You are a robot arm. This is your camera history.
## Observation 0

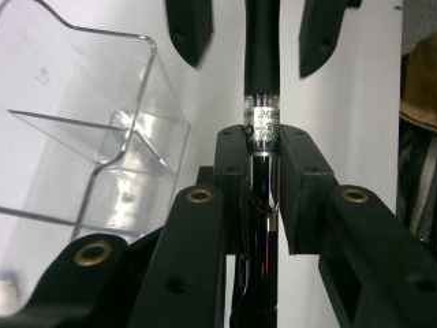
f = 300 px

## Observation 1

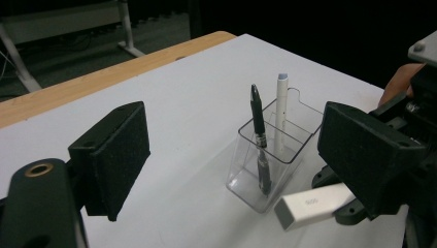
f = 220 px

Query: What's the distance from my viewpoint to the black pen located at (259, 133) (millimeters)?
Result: 249 millimeters
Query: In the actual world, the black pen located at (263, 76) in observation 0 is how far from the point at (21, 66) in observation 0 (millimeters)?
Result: 115 millimeters
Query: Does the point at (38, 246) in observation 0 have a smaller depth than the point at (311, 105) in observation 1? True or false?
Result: true
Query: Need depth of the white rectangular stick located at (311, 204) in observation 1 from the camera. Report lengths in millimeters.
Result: 161 millimeters
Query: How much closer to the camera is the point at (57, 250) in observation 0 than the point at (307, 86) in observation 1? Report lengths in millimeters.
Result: 311 millimeters
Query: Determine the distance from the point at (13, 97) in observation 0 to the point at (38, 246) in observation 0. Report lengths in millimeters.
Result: 109 millimeters
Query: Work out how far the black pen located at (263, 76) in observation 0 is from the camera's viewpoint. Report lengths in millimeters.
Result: 86 millimeters
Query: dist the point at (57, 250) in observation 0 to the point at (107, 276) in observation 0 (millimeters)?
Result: 172 millimeters
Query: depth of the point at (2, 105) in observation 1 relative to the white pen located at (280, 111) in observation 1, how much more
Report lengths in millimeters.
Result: 114 millimeters
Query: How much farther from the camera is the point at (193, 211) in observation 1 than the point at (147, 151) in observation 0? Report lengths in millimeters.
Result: 129 millimeters
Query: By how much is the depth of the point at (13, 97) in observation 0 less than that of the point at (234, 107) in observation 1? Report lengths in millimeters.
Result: 289 millimeters
